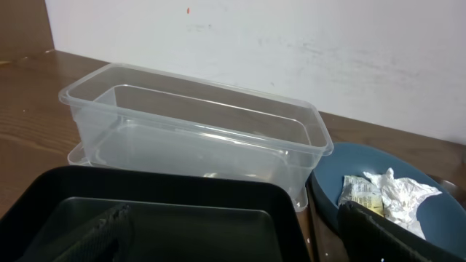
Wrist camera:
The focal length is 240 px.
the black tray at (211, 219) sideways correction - 2.7 centimetres to the left
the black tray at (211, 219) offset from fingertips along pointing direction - 13.4 centimetres
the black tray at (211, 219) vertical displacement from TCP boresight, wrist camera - 14.4 centimetres down
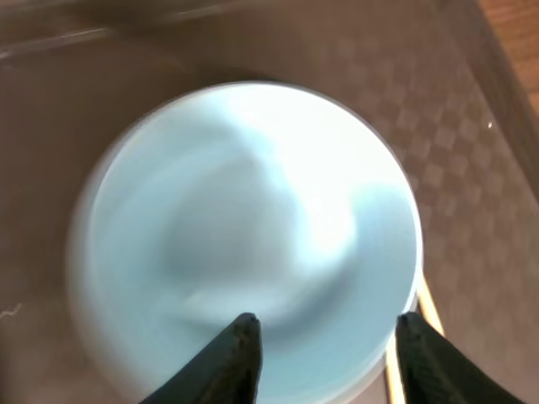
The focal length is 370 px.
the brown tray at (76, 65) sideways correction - 12.1 centimetres to the left
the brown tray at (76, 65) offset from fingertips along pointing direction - 11.7 centimetres
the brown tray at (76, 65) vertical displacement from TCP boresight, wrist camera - 5.5 centimetres up
